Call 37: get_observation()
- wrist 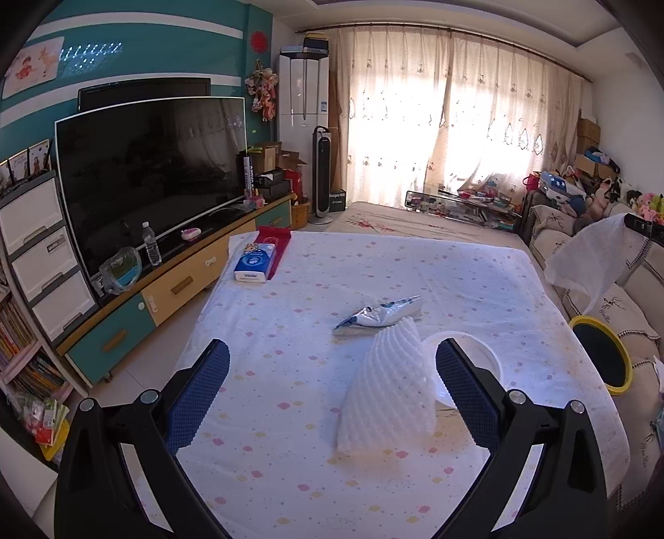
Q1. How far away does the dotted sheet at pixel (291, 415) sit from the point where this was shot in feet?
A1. 0.7 ft

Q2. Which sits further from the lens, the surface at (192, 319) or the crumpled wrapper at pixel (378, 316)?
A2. The surface at (192, 319)

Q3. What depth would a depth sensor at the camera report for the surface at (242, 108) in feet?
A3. 5.3 ft

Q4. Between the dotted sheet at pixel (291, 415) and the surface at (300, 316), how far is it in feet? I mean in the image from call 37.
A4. 0.5 ft

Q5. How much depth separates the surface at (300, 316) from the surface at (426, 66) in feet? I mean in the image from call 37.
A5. 5.1 ft

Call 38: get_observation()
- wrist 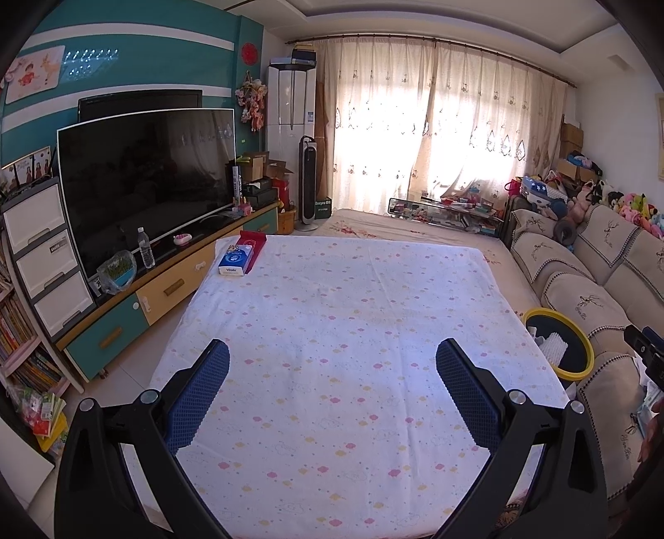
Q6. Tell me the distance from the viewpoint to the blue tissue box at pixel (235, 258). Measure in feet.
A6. 1.6 ft

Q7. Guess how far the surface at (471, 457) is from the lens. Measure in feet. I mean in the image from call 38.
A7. 0.6 ft

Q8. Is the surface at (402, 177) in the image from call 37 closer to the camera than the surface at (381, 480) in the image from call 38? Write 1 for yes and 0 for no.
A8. 0

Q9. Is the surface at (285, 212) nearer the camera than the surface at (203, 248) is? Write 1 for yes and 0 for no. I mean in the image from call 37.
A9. 0

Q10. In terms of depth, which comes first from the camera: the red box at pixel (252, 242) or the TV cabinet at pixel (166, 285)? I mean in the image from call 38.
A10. The red box

